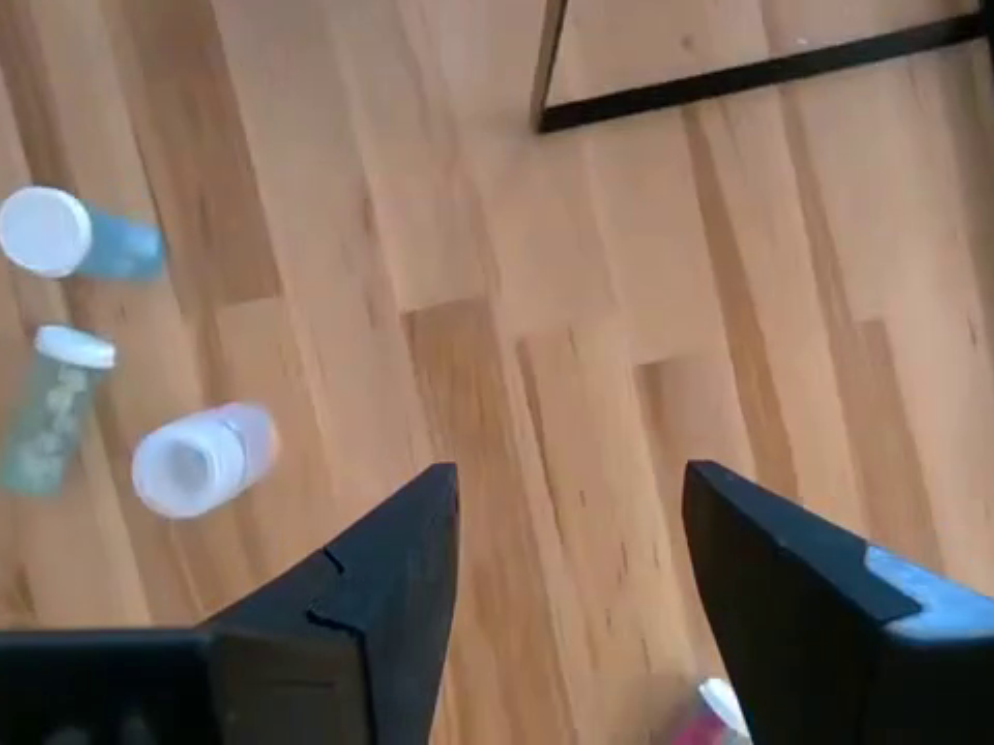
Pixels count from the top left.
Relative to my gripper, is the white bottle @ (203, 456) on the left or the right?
Left
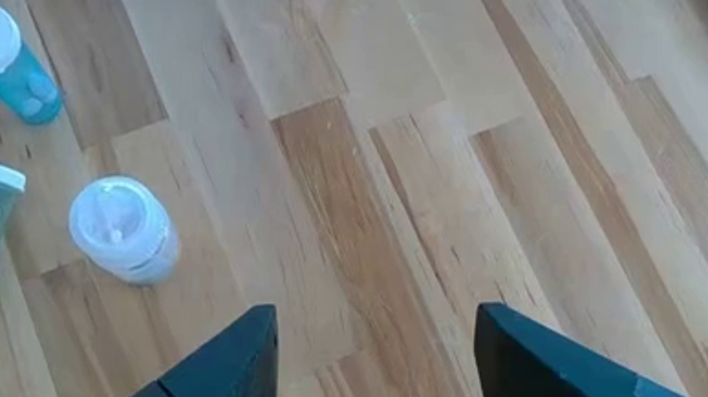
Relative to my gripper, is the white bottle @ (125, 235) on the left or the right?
Left
